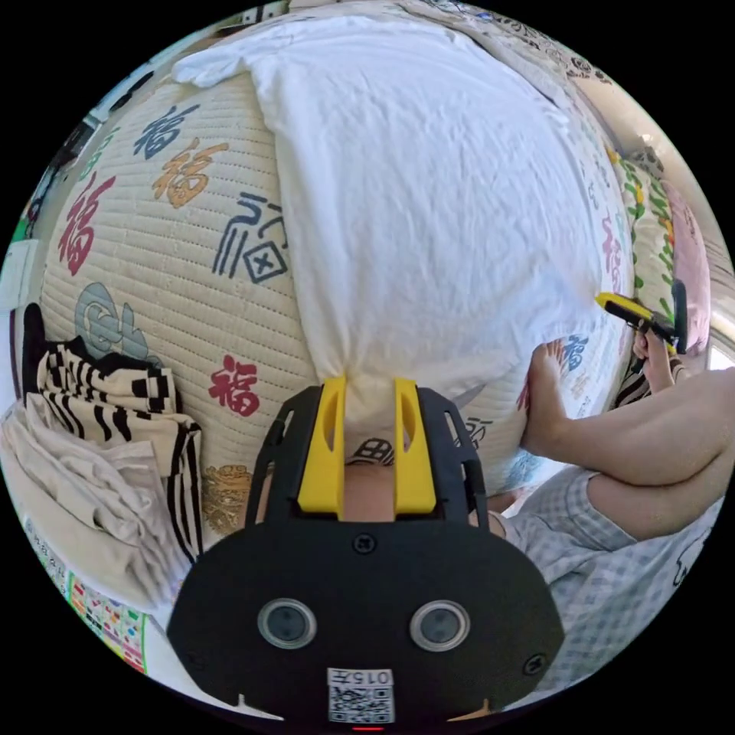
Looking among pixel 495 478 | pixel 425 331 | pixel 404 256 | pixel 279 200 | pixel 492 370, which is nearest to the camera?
pixel 279 200

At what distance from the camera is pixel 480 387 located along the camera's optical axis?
26.3 centimetres

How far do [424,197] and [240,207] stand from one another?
0.529 ft

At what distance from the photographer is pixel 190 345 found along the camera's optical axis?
0.148m

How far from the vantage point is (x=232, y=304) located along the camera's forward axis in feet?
0.481

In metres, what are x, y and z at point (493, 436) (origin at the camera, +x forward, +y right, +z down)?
(0.319, 0.206, 0.106)

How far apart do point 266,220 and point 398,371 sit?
0.177m

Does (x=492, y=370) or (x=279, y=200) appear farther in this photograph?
(x=492, y=370)

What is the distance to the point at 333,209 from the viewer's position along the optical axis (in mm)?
139

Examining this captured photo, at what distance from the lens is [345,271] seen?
16.2cm

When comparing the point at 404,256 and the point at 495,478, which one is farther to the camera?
the point at 495,478

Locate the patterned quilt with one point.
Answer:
(160,253)

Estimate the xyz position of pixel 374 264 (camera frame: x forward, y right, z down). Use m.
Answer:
(0.166, 0.002, -0.091)

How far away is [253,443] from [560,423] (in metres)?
0.485

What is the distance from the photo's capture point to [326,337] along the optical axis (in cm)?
17.5

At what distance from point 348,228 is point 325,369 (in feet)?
0.395

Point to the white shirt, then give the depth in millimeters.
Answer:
(429, 199), 158 millimeters

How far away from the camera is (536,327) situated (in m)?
0.257

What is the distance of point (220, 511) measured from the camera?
21.5cm
